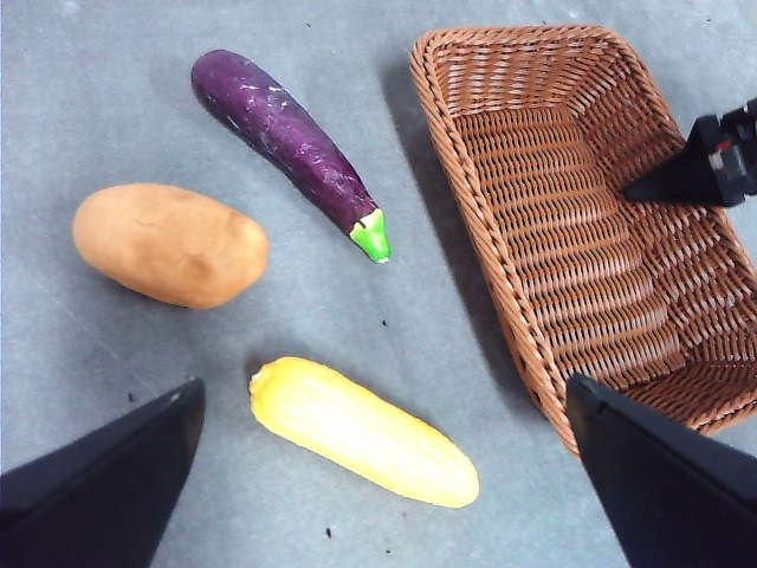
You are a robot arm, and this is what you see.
Operator: Give me the fingertip distance to the potato.
Robot: approximately 0.173 meters
Operator: Does the green cap lie left or right of the jaws?
Robot: left
Operator: teleop check: sideways distance from claw to the corn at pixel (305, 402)?
Robot: left by 0.041 meters
Operator: Relative to the gripper's current aim, how far over and up or down is the eggplant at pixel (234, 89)?
Robot: left by 0.094 meters / up by 0.068 meters
Operator: lateral offset of the wicker basket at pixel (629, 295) from the end effector's fingertips.
Robot: right by 0.178 meters
Operator: find the forward offset of the eggplant from the fingertips along the gripper's pointing direction
Robot: approximately 0.236 meters
